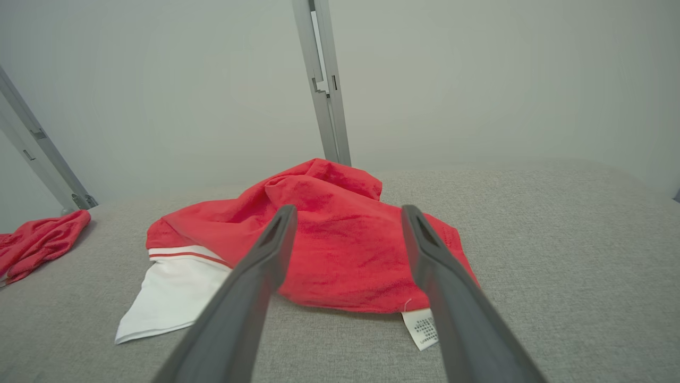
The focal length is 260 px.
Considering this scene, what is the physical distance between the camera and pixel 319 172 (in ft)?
1.024

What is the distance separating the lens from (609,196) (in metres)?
0.325

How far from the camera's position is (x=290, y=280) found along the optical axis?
0.234 metres

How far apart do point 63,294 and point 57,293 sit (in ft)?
0.038

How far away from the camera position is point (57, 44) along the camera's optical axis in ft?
2.286

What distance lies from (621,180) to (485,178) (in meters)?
0.181

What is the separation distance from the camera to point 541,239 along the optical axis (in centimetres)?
27.8

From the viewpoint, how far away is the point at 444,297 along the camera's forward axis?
0.070m

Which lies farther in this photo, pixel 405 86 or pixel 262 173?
pixel 262 173

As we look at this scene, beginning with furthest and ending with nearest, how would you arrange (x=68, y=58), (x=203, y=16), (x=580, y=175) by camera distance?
(x=68, y=58) → (x=203, y=16) → (x=580, y=175)

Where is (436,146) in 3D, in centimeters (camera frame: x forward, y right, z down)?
(71.1, 26.1, -12.0)

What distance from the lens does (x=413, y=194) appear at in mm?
381

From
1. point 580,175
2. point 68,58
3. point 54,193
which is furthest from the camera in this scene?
point 54,193

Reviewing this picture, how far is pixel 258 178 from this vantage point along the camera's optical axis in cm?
83.4

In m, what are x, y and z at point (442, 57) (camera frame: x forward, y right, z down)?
(0.603, 0.238, -0.307)

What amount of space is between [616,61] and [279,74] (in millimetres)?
781

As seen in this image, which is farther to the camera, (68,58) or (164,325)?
(68,58)

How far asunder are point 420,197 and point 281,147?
50.8cm

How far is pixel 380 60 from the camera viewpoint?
0.624 m

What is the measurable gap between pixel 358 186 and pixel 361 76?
437 mm

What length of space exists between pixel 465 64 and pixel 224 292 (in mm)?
701

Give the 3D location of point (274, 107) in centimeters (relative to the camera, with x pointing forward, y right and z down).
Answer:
(71.7, -17.6, -22.6)

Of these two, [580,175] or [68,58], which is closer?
[580,175]
